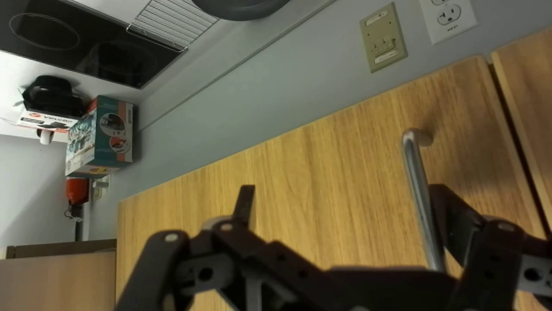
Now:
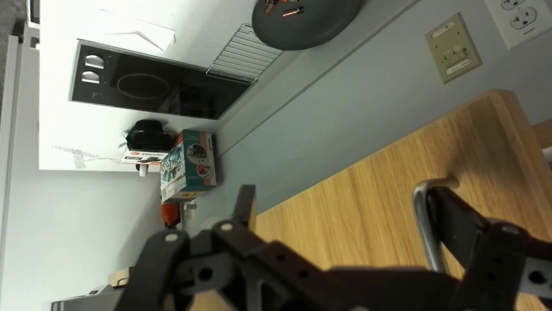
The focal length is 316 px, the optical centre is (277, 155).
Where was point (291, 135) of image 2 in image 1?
[217, 113]
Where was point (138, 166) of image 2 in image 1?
[39, 131]
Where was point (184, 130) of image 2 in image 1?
[100, 96]
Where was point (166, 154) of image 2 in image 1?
[76, 121]
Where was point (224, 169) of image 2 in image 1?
[143, 145]
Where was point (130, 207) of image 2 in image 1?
[25, 179]
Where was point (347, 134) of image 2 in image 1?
[274, 117]
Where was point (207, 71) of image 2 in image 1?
[127, 27]
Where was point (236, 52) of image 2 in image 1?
[163, 11]
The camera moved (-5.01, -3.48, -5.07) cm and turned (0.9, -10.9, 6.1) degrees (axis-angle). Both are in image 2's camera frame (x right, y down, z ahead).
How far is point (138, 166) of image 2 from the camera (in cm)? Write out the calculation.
Same point in image 1: (39, 131)
Lens distortion: small
Corrected for the turn = (39, 131) rotated by (-0.9, 10.9, -6.1) degrees = (122, 158)
Shift in x = 122 − 138 = -16 px
Pixels from centre = 122 − 277 = -155 px
Depth = (focal length × move right − pixels from centre × move ahead) / shift = (316 × (-5.01) − (-155) × (-5.07)) / (-16) = (-1583.16 − 785.85) / (-16) = -2369.01 / (-16) = 148.1 cm
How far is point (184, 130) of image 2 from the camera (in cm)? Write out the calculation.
Same point in image 1: (100, 96)
Lens distortion: small
Corrected for the turn = (100, 96) rotated by (-0.9, 10.9, -6.1) degrees = (168, 120)
Shift in x = 168 − 184 = -16 px
Pixels from centre = 168 − 277 = -109 px
Depth = (focal length × move right − pixels from centre × move ahead) / shift = (316 × (-5.01) − (-109) × (-5.07)) / (-16) = (-1583.16 − 552.63) / (-16) = -2135.79 / (-16) = 133.5 cm
